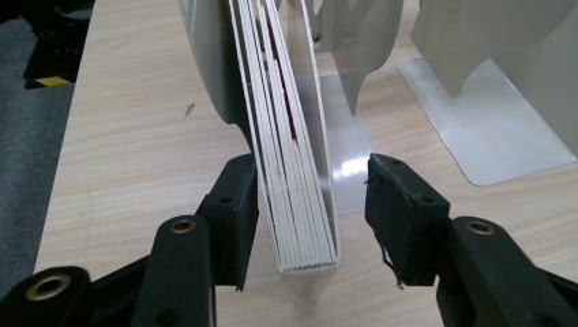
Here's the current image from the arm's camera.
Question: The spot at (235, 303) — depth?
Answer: 18.5 cm

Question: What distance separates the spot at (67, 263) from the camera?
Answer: 20.3 cm

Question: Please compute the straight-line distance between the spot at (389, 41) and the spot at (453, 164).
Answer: 12.9 cm

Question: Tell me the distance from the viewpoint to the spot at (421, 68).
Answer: 27.4 cm

